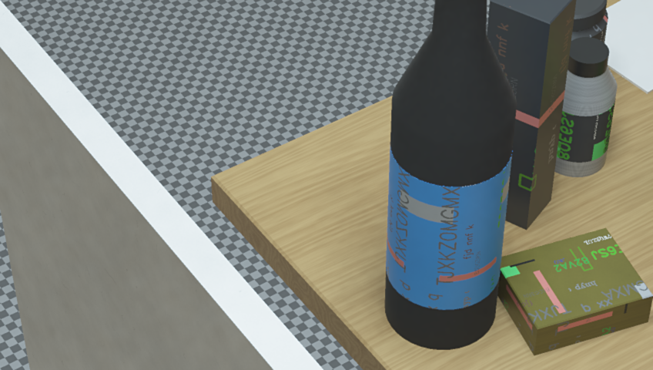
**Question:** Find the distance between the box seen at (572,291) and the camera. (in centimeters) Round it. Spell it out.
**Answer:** one hundred thirteen centimetres

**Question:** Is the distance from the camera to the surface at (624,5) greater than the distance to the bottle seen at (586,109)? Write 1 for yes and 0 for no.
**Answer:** 1

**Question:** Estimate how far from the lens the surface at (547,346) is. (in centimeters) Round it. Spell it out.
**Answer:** one hundred twelve centimetres

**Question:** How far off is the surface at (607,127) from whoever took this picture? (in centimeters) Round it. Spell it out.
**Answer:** one hundred twenty-three centimetres

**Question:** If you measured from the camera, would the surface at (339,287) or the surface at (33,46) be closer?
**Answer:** the surface at (33,46)

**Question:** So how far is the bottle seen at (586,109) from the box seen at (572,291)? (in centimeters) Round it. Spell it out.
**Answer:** fifteen centimetres

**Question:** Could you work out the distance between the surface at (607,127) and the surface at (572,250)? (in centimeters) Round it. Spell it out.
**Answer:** twelve centimetres

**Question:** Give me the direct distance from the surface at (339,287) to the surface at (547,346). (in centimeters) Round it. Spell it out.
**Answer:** fifteen centimetres

